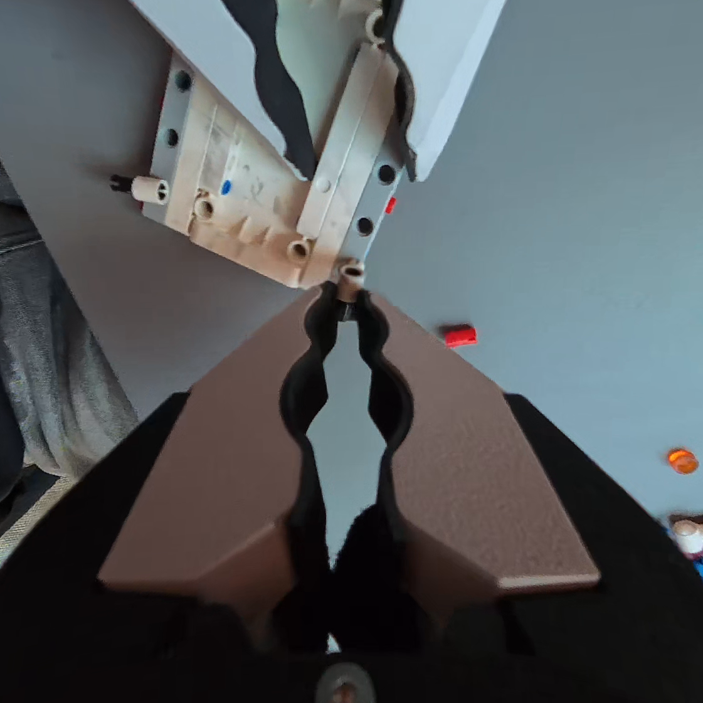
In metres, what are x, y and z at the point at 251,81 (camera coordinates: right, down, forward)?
(-0.022, -0.059, 0.110)

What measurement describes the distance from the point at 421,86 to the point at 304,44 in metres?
0.053

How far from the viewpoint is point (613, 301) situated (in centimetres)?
15.3

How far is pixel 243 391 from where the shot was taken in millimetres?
96

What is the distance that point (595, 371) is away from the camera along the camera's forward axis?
163 millimetres

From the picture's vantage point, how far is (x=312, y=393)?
104 mm

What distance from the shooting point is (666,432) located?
6.55 inches

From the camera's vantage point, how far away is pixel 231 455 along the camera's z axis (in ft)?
0.270

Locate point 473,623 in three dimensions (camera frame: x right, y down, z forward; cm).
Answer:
(1.4, 3.2, 5.9)

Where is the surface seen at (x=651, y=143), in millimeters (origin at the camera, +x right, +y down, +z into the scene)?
(80, -56, 134)

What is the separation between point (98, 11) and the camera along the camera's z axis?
0.148m

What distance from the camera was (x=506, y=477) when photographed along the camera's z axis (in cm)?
7.8

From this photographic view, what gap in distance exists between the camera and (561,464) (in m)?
0.080

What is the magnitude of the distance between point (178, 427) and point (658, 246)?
138mm
